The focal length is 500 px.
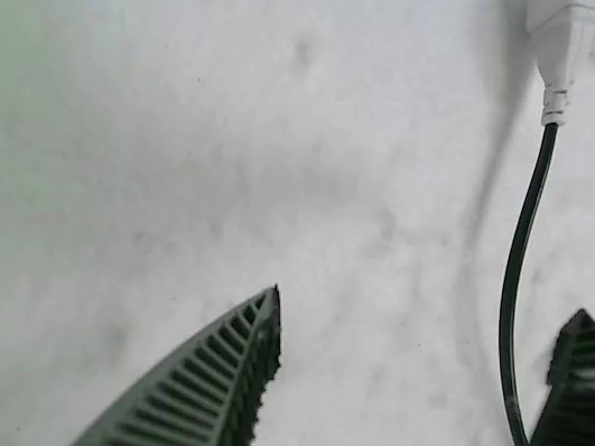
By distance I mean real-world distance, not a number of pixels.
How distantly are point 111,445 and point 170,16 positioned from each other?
148 millimetres

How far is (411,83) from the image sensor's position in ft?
0.609

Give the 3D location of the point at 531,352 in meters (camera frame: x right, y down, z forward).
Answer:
(0.083, 0.046, 0.179)

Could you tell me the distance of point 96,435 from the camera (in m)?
0.082

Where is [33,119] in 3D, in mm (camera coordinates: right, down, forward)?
(-88, -35, 172)

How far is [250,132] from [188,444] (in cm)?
11.7

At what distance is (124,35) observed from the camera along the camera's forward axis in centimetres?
17.8

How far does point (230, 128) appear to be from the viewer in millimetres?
178

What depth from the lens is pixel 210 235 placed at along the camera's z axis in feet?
0.568

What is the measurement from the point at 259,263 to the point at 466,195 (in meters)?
0.079

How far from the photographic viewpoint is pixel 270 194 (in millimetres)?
177

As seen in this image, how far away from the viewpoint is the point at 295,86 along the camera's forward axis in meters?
0.181

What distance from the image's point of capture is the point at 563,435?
0.278 ft

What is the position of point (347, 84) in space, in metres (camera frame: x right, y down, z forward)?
(0.018, -0.051, 0.183)

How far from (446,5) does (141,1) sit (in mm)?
112

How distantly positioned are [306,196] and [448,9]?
0.299ft

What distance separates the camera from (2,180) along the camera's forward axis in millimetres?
169

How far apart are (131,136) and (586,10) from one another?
0.159m
